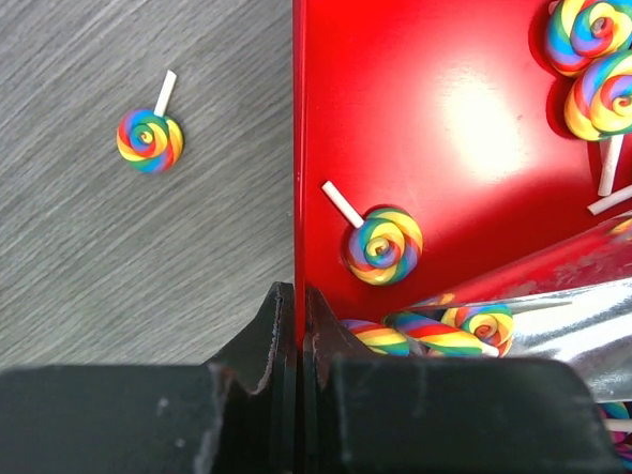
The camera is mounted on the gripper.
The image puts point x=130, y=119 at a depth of 16 centimetres.
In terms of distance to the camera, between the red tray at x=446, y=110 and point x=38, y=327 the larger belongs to point x=38, y=327.
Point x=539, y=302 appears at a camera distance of 14 centimetres.
